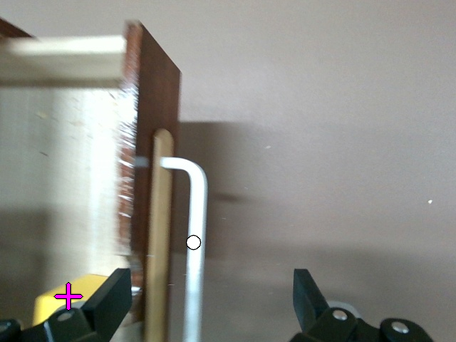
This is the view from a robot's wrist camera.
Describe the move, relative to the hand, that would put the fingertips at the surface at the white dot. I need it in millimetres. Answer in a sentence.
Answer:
In gripper coordinates, the offset from the fingertips to the surface at the white dot is 16 millimeters left, 11 millimeters up and 33 millimeters forward.
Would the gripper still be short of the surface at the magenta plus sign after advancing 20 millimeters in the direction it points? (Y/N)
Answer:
Y
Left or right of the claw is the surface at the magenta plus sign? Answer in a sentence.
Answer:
Compared with the jaws, the surface at the magenta plus sign is off to the left.
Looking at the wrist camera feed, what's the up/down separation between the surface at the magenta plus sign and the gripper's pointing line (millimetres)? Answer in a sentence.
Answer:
Measured in the wrist cam image, the surface at the magenta plus sign's vertical distance from the end effector's aim line is 30 millimeters down.
